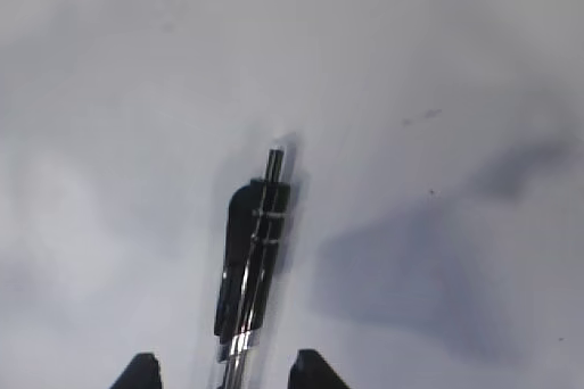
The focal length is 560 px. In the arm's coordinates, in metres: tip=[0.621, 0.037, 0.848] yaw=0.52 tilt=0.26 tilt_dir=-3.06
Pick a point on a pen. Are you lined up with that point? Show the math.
Pen: pixel (257, 207)
Spot straight below the gripper: (249, 300)
Error right in the picture ≈ 0.001 m
Error up in the picture ≈ 0.026 m
Picture right, in the arm's axes = (cos(yaw), sin(yaw)) = (cos(0.52), sin(0.52)) = (0.868, 0.497)
Picture up, in the arm's axes = (-sin(yaw), cos(yaw)) = (-0.497, 0.868)
Move = error right × picture right + error up × picture up = 0.001 × (0.868, 0.497) + 0.026 × (-0.497, 0.868) = (-0.012, 0.023) m
Goal = tip + move = (0.621, 0.037) + (-0.012, 0.023) = (0.609, 0.060) m
Length of the move = √((-0.012)² + 0.023²) = 0.026 m
Lined up (within 0.02 m)? 0.026 ≥ 0.02, so no
